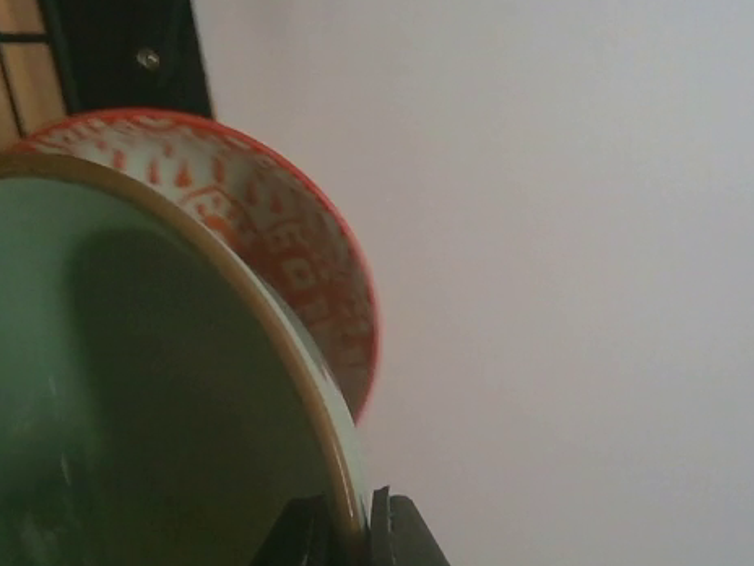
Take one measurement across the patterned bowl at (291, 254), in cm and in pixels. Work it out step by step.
True span ≈ 8.7 cm
Edge pixels: (95, 110), (379, 334)
Apparent span = sqrt((379 - 95)^2 + (334 - 110)^2) = 362 px
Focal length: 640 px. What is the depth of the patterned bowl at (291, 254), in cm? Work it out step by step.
Distance from the camera = focal length * true span / apparent span = 640 * 8.7 / 362 = 15.4 cm
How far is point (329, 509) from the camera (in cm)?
8.3
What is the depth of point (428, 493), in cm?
61.0
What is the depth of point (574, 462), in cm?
56.7
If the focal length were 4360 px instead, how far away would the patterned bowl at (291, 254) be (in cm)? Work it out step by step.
Distance from the camera = focal length * true span / apparent span = 4360 * 8.7 / 362 = 104.8 cm
